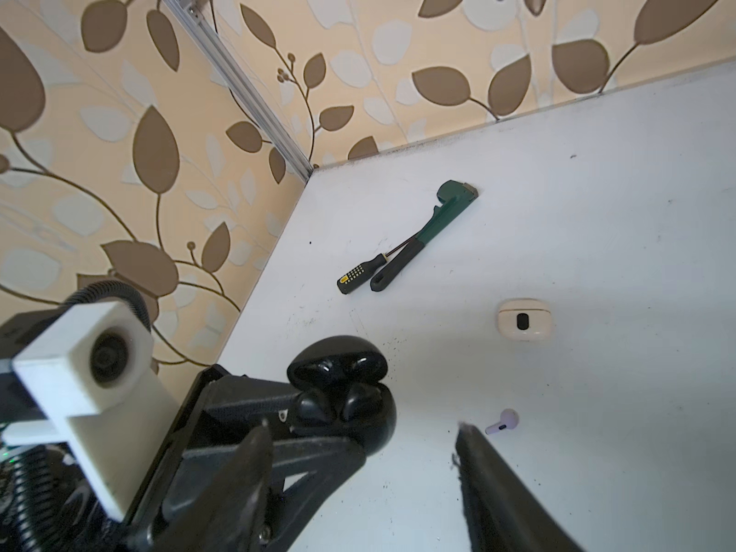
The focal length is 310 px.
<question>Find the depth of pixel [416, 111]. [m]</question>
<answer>about 0.643 meters</answer>
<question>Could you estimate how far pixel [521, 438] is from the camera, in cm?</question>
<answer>about 31.4 centimeters</answer>
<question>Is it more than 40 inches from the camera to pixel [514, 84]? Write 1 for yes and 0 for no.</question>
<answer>0</answer>
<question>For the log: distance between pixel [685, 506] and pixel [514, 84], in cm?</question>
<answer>about 57.2 centimeters</answer>
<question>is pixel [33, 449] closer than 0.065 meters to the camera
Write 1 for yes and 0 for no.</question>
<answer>0</answer>
